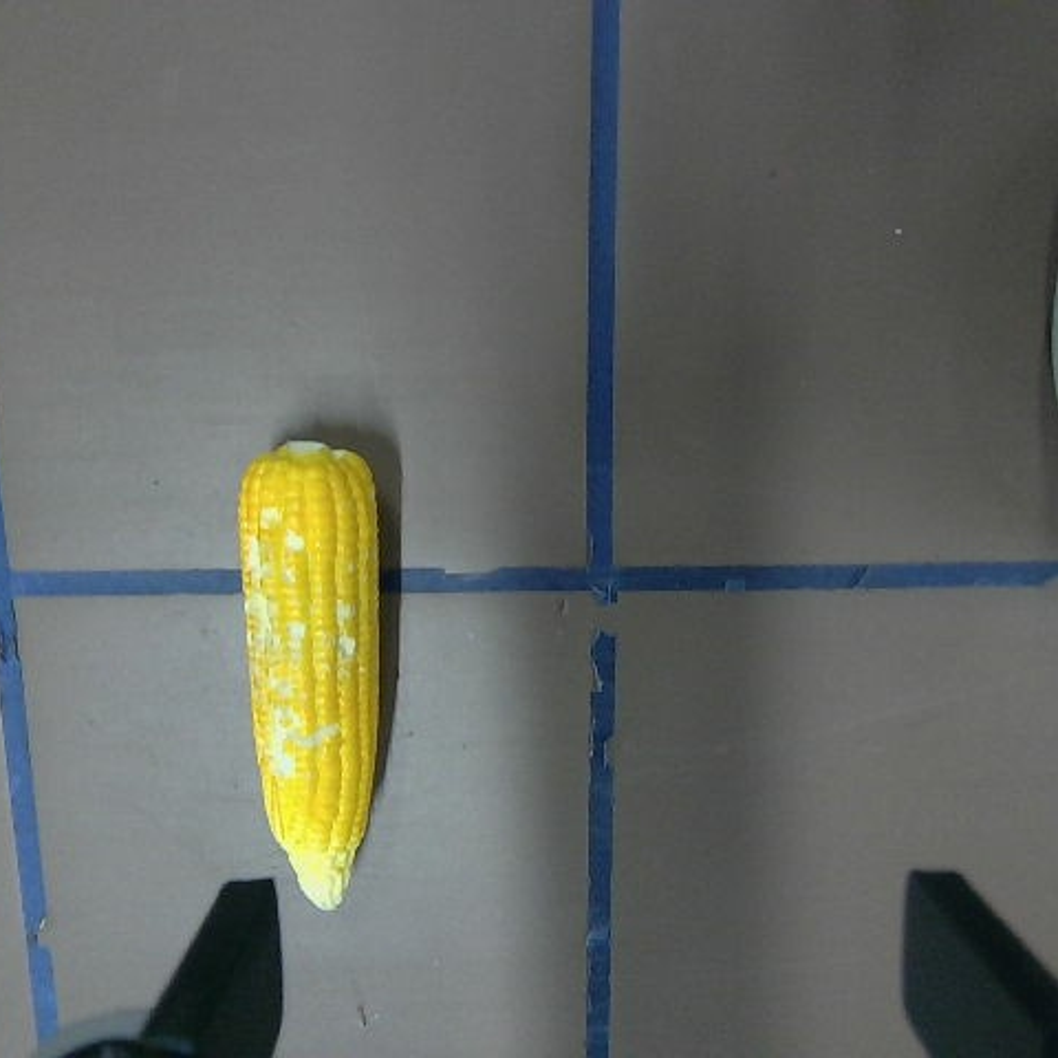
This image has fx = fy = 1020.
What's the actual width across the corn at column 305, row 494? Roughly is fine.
4 centimetres
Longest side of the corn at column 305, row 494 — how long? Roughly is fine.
17 centimetres
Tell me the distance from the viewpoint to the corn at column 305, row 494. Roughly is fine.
33 centimetres
